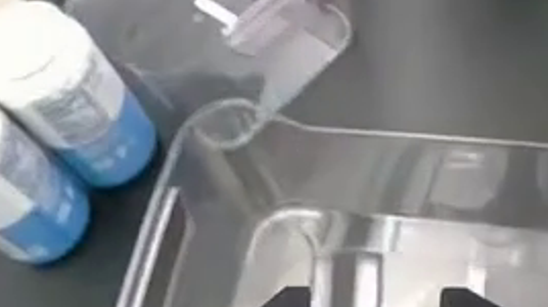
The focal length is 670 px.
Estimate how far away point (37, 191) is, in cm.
39.1
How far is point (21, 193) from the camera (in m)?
0.380
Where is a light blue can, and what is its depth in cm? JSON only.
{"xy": [50, 78], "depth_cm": 36.4}
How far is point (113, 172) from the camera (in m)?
0.440
